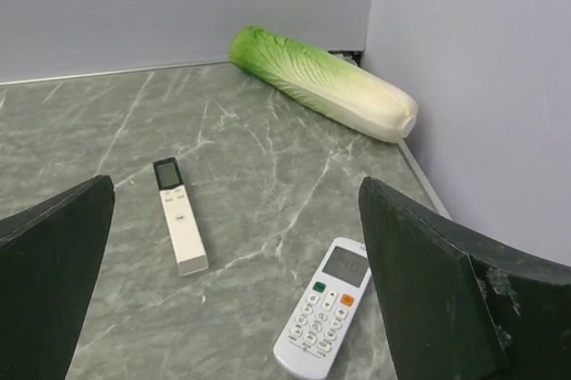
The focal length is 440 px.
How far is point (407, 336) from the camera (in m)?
0.10
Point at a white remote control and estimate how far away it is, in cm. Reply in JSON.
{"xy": [305, 348], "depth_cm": 34.8}
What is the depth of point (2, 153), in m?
0.58
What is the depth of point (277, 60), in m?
0.62
